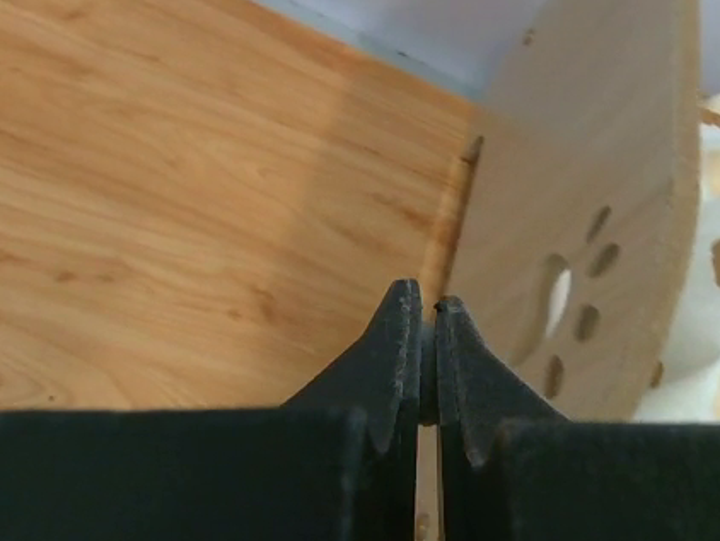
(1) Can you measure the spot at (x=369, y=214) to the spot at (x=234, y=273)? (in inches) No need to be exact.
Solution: Roughly 4 inches.
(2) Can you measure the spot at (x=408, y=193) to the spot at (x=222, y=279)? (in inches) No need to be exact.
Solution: Roughly 6 inches.
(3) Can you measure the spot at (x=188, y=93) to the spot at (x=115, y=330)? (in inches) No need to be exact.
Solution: Roughly 7 inches.
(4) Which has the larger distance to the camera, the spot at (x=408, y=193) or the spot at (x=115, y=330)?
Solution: The spot at (x=408, y=193).
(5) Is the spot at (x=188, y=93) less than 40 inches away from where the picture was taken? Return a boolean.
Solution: True
